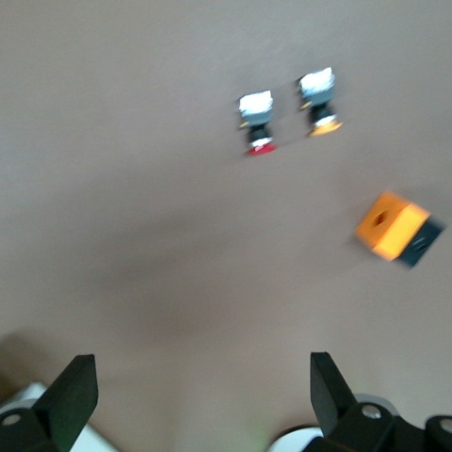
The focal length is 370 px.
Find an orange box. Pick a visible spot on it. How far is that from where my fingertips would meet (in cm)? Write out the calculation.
Where the fingertips would meet: at (203, 360), depth: about 16.4 cm
Orange box: at (393, 227), depth: about 47.4 cm
Ahead = object depth - fingertip depth = 47.4 - 16.4 = 31.0 cm
Right of the fingertips: about 22.7 cm
Down from the fingertips: about -6.0 cm
Distance = sqrt(ahead^2 + right^2 + down^2) = sqrt(31.0^2 + 22.7^2 + (-6.0)^2) = 38.9 cm
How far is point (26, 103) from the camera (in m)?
0.479
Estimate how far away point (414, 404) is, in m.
0.664
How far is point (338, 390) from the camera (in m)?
0.118
